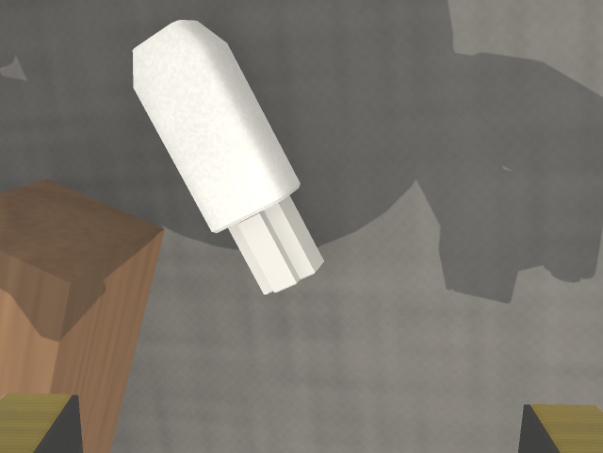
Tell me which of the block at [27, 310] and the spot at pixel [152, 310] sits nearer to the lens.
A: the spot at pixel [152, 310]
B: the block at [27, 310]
B: the block at [27, 310]
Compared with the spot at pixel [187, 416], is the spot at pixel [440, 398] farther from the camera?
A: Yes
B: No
B: No
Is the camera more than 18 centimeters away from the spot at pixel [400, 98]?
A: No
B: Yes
A: No
